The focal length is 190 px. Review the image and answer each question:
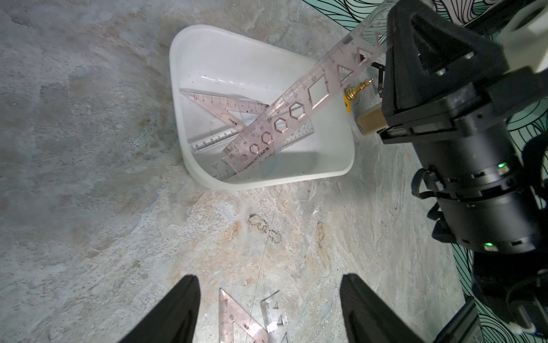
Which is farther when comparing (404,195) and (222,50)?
(404,195)

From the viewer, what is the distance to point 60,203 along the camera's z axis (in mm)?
162

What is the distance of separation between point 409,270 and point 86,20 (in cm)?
64.9

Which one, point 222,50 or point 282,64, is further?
point 282,64

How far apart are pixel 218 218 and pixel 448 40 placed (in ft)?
0.856

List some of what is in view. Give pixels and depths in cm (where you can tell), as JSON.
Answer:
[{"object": "pink triangle", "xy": [234, 317], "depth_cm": 21.5}, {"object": "clear strip", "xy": [213, 139]}, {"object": "long pinkish stencil ruler", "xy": [284, 119]}, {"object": "white storage box", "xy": [176, 86], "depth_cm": 16.6}, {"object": "clear straight ruler", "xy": [274, 314]}]

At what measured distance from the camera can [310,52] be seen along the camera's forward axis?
1.280ft

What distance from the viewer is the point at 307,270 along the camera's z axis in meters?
0.280

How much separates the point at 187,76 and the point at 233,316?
265mm

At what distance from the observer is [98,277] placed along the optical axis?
165mm

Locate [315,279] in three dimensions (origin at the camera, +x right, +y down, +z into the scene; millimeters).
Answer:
(67, 146, 286)

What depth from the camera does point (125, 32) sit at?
215 millimetres

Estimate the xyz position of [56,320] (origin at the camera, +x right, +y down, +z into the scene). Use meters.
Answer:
(-0.166, 0.105, 0.148)

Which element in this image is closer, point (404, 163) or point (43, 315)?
point (43, 315)

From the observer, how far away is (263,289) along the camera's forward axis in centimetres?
24.0

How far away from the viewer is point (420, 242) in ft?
1.562

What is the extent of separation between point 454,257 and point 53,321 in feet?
2.789

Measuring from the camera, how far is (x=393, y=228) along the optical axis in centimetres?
42.5
